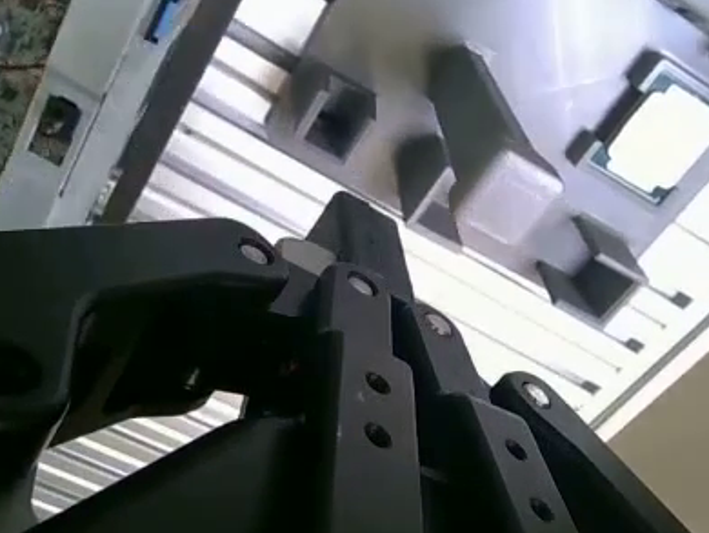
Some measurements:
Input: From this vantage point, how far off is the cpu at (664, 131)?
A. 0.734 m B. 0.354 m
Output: B
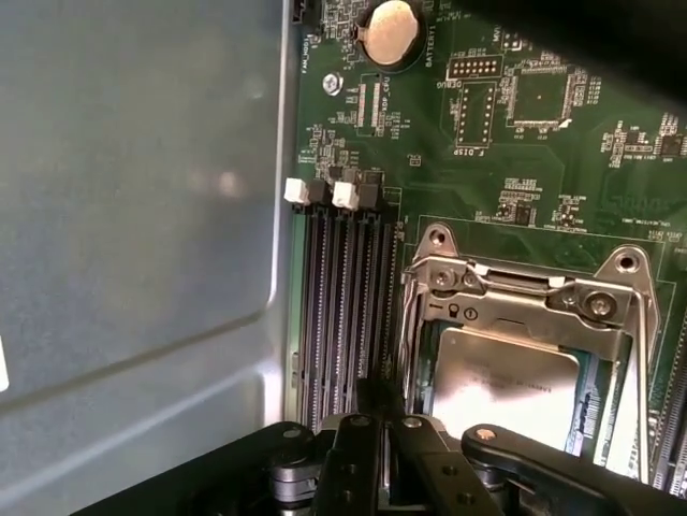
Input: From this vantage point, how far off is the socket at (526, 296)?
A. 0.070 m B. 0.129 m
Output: B
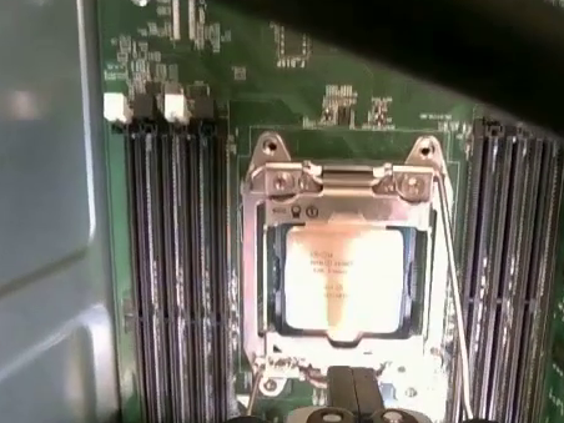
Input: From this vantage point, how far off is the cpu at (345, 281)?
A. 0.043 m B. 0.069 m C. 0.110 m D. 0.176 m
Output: D
